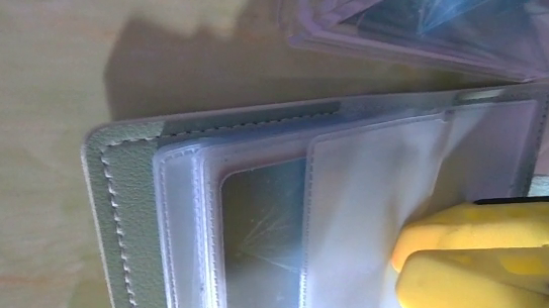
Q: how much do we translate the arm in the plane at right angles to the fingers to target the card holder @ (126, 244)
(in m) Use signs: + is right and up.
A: -0.043, +0.020
